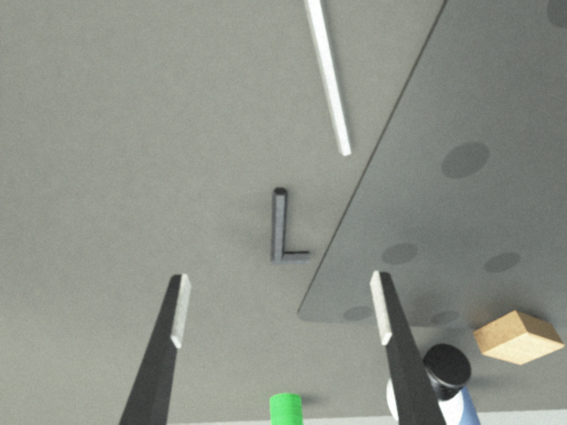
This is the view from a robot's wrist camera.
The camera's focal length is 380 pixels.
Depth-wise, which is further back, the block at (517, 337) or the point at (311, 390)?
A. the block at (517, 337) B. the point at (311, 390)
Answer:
B.
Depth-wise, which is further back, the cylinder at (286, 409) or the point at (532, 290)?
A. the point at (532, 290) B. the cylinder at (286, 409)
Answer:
B.
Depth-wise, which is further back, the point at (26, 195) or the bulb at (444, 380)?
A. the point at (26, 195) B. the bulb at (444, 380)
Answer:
B.
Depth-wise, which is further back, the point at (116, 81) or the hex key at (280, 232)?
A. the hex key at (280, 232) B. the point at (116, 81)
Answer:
A.
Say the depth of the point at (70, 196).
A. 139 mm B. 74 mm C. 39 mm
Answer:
A.
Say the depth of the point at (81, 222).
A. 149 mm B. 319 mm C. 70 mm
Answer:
A.
